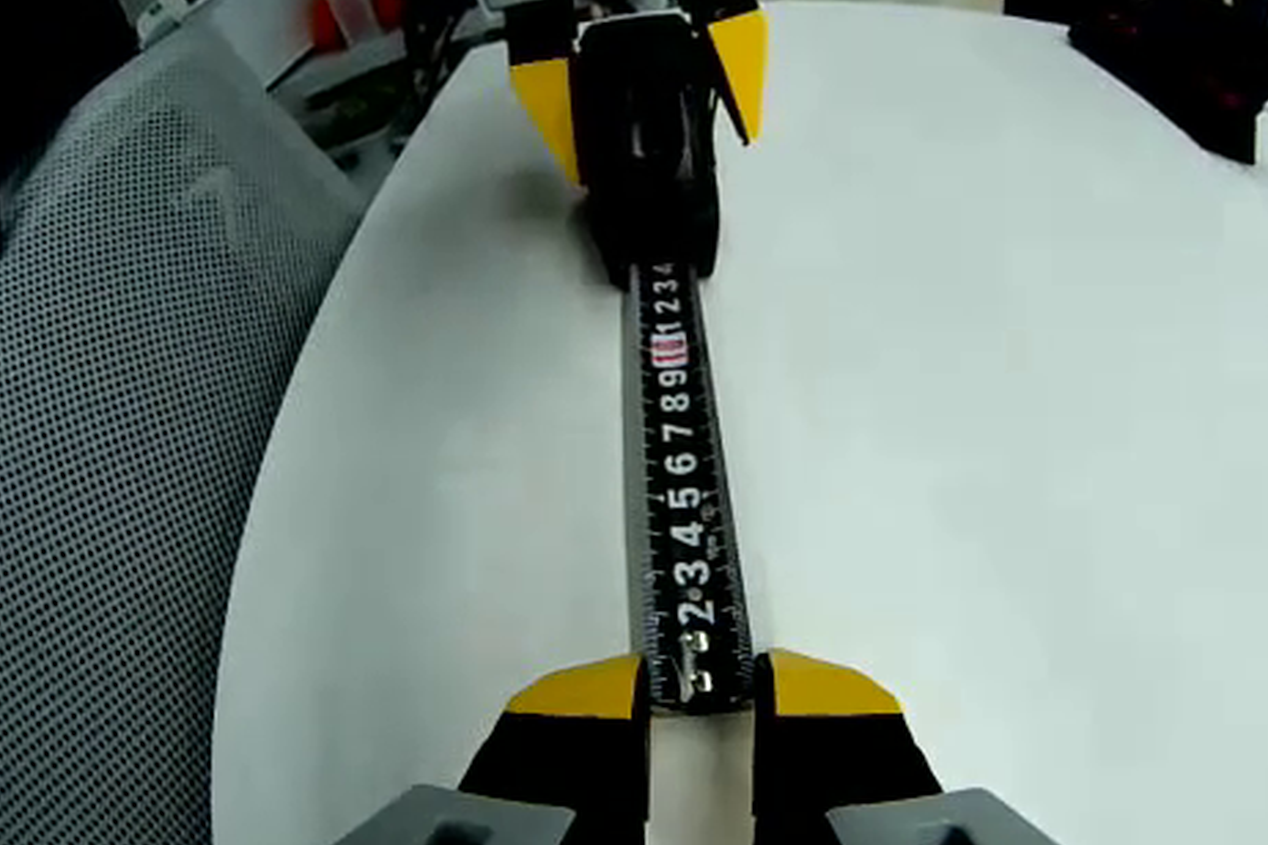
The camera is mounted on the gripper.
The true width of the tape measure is 26 millimeters.
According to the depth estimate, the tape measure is 120 millimeters from the camera.
